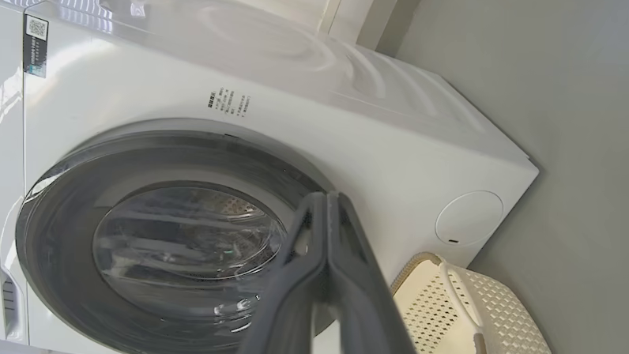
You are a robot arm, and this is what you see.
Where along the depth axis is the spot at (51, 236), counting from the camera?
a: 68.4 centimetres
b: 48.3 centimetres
b
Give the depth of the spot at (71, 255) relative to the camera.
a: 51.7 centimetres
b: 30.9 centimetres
a
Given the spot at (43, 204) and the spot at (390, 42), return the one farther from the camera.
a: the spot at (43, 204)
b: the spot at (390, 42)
b
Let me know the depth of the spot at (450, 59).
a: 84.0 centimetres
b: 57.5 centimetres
a
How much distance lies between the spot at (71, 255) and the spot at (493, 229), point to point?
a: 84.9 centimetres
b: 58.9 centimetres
b
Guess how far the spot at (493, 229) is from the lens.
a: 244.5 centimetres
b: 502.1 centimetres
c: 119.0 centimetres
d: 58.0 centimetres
d
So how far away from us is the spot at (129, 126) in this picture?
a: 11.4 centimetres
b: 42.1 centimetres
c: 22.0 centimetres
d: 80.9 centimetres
b
